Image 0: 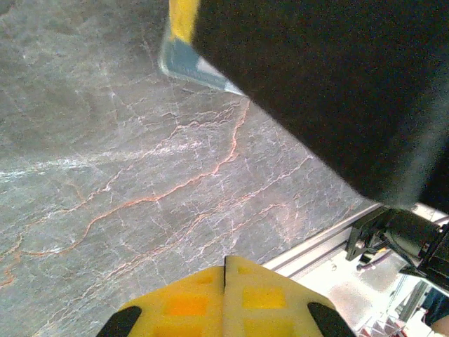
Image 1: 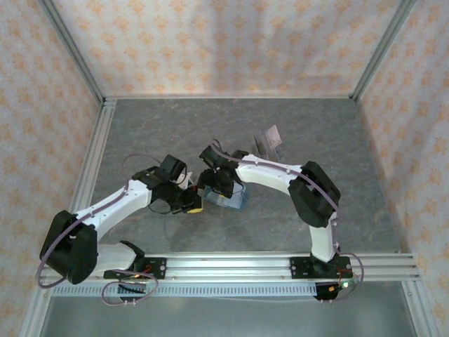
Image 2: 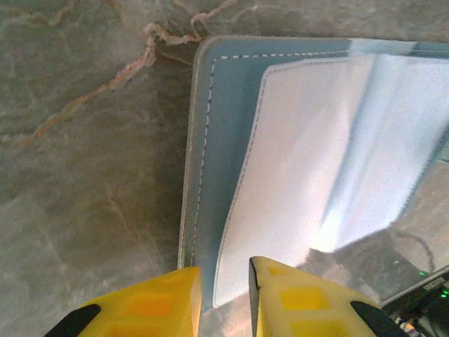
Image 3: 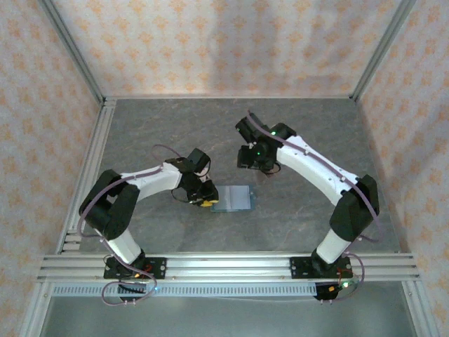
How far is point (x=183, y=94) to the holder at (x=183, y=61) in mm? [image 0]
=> 20
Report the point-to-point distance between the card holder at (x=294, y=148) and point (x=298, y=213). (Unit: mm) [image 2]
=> 35
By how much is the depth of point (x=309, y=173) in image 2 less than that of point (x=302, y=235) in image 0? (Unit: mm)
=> 185
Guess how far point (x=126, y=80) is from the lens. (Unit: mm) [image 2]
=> 69
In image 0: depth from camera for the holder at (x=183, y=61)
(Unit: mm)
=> 130
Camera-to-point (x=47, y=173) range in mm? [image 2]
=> 72
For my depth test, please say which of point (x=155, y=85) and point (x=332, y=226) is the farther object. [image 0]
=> point (x=332, y=226)
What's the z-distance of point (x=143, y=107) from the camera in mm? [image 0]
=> 135
